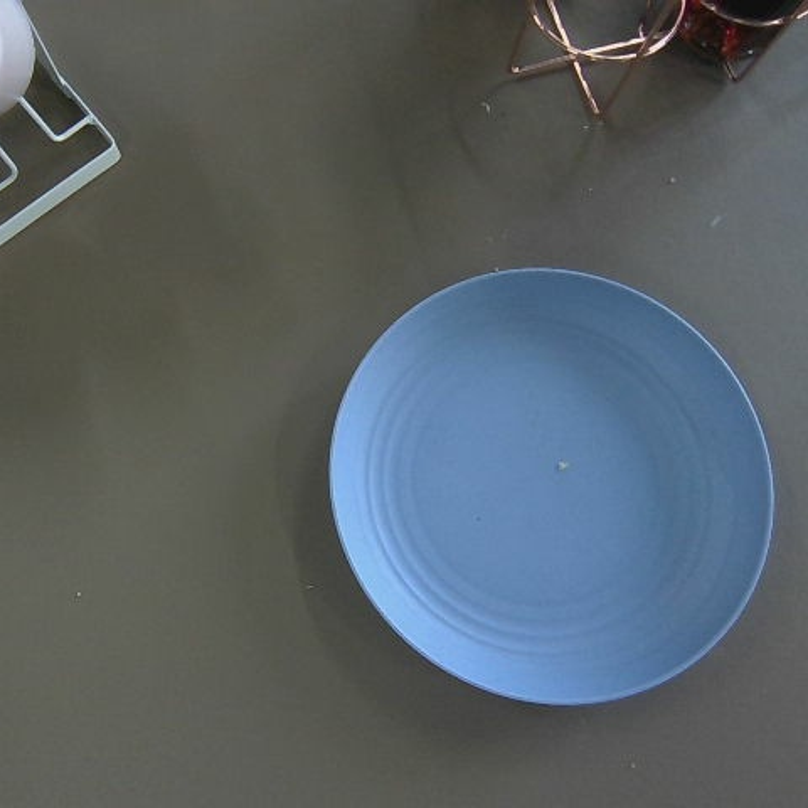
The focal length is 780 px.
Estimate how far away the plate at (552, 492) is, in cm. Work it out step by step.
Real size ≈ 22.4 cm
Opposite edges: (392, 326), (711, 645)
Size in pixels = √((711 - 392)² + (645 - 326)²) = 451 px
Depth = focal length · real size / size in pixels = 780 · 22.4 / 451 = 38.7 cm
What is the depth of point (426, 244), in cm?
46.2
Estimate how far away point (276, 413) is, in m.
0.44
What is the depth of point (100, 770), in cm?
40.2
